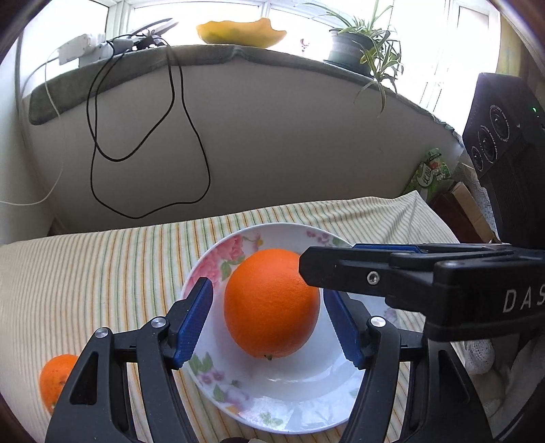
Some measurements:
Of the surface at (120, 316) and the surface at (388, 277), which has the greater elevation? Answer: the surface at (388, 277)
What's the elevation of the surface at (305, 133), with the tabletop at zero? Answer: 16 mm
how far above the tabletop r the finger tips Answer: 54 mm
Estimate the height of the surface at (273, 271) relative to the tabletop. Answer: 73 mm
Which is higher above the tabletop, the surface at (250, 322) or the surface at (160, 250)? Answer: the surface at (250, 322)
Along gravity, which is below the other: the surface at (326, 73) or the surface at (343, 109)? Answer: the surface at (343, 109)
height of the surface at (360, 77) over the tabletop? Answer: 177 mm
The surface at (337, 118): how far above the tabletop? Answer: 63 mm
